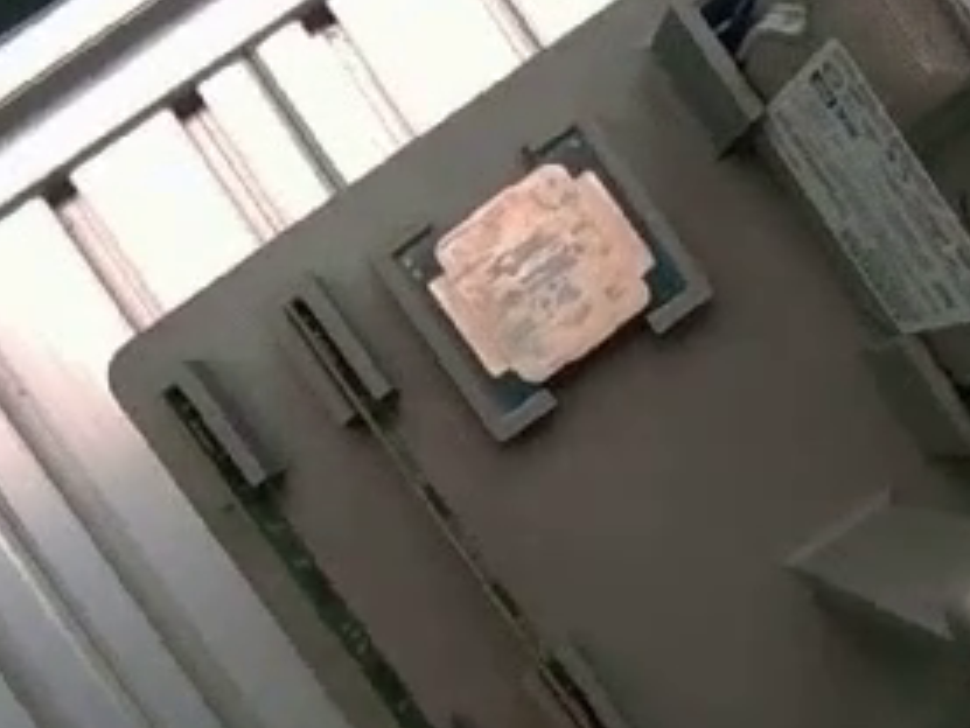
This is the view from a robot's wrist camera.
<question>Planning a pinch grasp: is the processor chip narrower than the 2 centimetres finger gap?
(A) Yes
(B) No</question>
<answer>B</answer>
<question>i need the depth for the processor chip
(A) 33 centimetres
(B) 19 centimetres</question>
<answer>A</answer>
